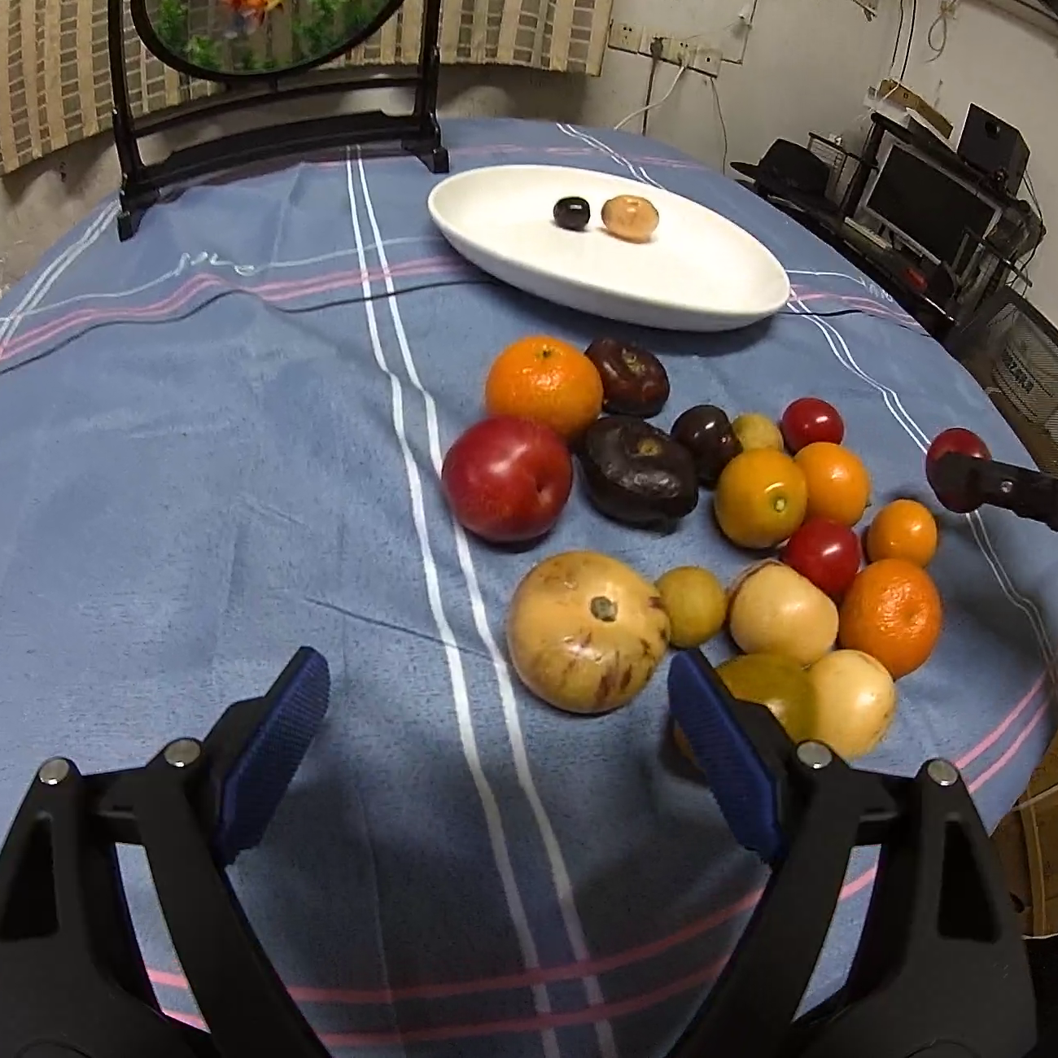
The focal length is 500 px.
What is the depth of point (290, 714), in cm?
9.0
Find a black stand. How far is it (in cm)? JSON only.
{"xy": [413, 130], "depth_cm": 43.1}
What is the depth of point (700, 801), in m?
0.118
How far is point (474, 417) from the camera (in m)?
0.205
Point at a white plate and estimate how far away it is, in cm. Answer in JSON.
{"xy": [702, 273], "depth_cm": 31.6}
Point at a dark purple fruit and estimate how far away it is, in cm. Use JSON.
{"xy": [635, 380], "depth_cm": 20.8}
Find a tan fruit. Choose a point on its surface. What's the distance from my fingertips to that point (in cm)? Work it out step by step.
Where the fingertips would meet: at (496, 647), depth: about 13.1 cm
Tan fruit: at (585, 622), depth: about 12.5 cm
Ahead = object depth - fingertip depth = 12.5 - 13.1 = -0.6 cm
Right of the fingertips: about 2.3 cm
Down from the fingertips: about -0.8 cm
Total distance = sqrt(ahead^2 + right^2 + down^2) = sqrt((-0.6)^2 + 2.3^2 + (-0.8)^2) = 2.5 cm
